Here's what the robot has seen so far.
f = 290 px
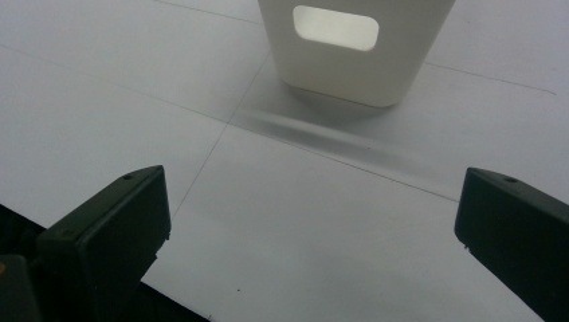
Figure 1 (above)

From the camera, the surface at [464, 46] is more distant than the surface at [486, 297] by 6.3 cm.
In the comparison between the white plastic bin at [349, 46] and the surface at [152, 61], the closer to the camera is the white plastic bin at [349, 46].
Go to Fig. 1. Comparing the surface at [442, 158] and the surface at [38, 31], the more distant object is the surface at [38, 31].
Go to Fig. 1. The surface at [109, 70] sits 23.4 cm from the camera.
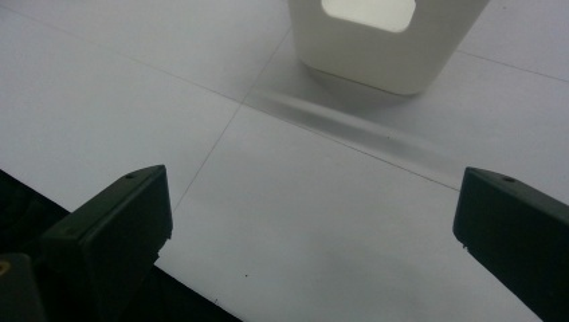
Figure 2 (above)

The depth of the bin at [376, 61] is 15.6 cm.
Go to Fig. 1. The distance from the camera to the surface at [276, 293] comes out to 15.5 cm.
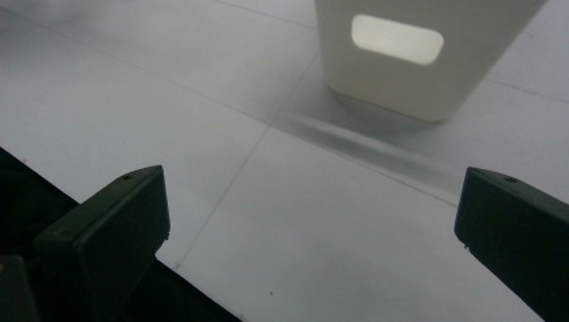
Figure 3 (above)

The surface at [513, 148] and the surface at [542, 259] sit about 13.4 cm from each other.
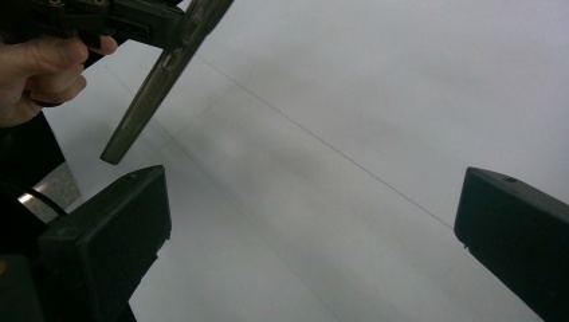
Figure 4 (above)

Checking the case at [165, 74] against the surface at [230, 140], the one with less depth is the case at [165, 74].
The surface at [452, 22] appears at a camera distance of 28.2 cm.
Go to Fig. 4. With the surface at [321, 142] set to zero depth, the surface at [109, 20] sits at -7.2 cm.
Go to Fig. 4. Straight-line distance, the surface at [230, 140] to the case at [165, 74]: 15.2 cm.
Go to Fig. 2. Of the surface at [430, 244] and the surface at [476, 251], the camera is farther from the surface at [430, 244].
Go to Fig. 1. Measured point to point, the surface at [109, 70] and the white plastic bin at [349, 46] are 19.6 cm apart.
